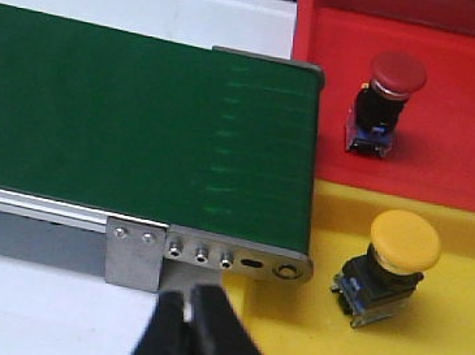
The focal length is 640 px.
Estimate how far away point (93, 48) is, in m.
0.42
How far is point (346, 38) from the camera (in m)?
0.57
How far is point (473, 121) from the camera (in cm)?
51.5
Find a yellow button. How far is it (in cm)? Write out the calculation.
Location: (406, 241)
Edge pixels: (372, 241), (440, 241)
Size in pixels = 440 - 372 = 68 px
Real size ~ 3.6 cm
Depth = focal length * real size / size in pixels = 640 * 3.6 / 68 = 33.9 cm
